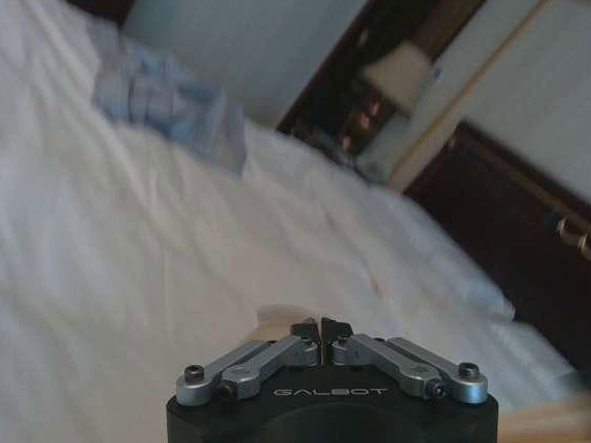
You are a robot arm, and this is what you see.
The scene depth at the spot at pixel (395, 65) is 245 centimetres.
The scene depth at the spot at pixel (556, 29) is 214 centimetres.
The scene depth at the spot at pixel (501, 363) is 103 centimetres.
The scene depth at the spot at pixel (159, 272) is 56 centimetres.
The scene depth at the spot at pixel (553, 376) is 128 centimetres.
